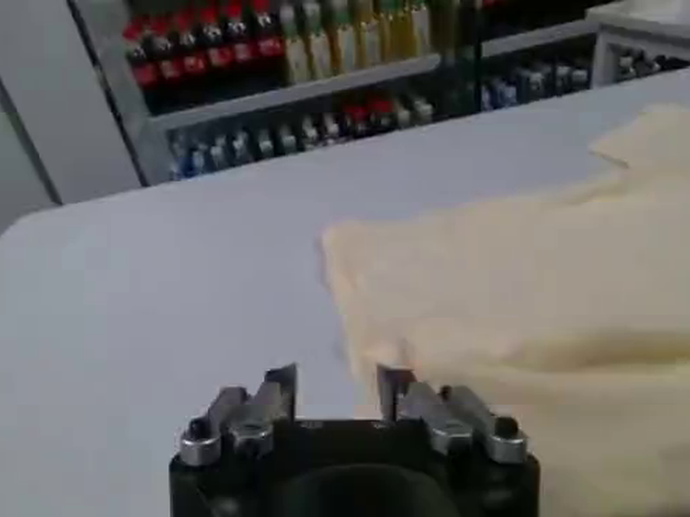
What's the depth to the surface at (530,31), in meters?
Maybe 1.359 meters.
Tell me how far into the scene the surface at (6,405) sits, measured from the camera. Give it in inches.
The surface at (6,405) sits about 12.9 inches away.
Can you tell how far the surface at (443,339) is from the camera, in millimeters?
Estimated at 322 millimeters.
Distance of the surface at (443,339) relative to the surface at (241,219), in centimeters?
Just about 29.5 centimeters.
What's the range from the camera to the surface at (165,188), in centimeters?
That's 64.1 centimeters.
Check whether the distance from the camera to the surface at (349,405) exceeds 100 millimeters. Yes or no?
yes
